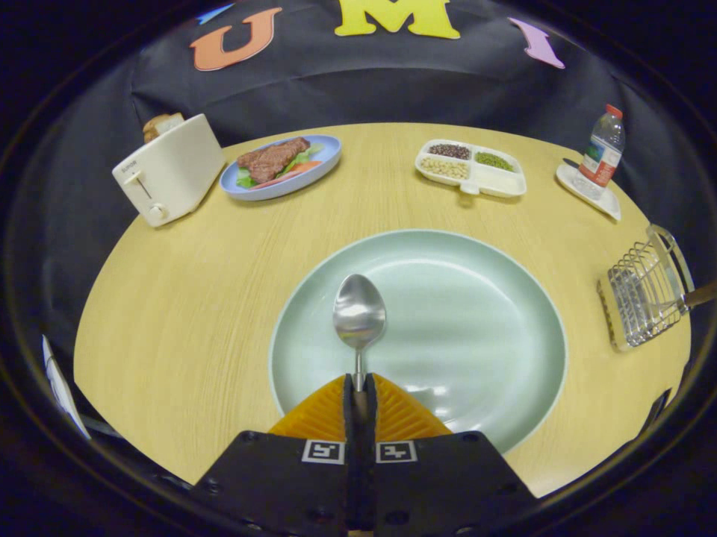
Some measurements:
the divided snack tray @ <471, 168>/the metal spoon @ <359, 313> farther from lens: The divided snack tray.
viewer distance to the round wooden table @ <182, 298>: 20.4 cm.
the pale green plate @ <481, 328> z distance from camera: 15.5 cm.
the spot at pixel <564, 332> distance from lens: 11.7 cm.
which nearer the spot at pixel <317, 352> vs the spot at pixel <217, 252>: The spot at pixel <317, 352>.
the spot at pixel <382, 310>/the spot at pixel <304, 151> farther from lens: The spot at pixel <304, 151>.
